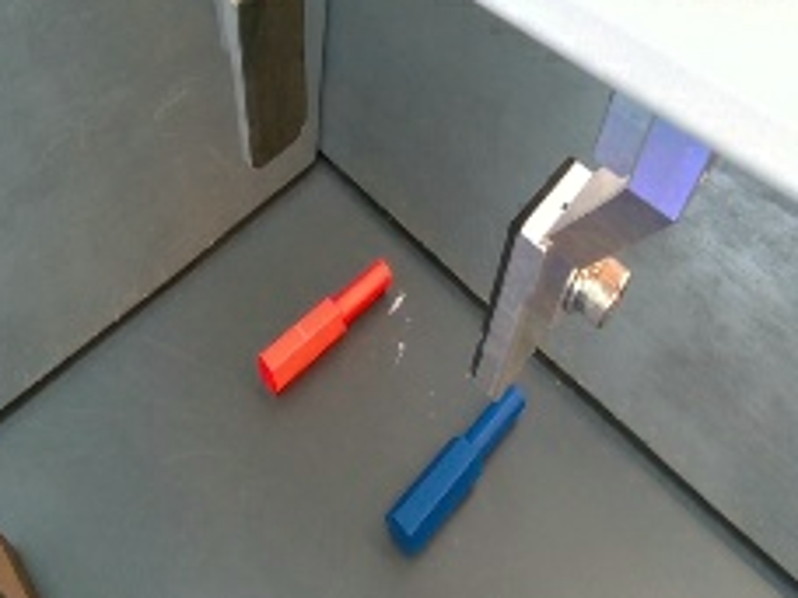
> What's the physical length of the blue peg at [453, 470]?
The estimated length of the blue peg at [453, 470] is 4.0 inches.
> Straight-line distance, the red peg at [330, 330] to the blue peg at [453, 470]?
The distance from the red peg at [330, 330] to the blue peg at [453, 470] is 4.0 inches.
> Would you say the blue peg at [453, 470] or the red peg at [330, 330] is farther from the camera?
Of the blue peg at [453, 470] and the red peg at [330, 330], the one sitting further away is the red peg.
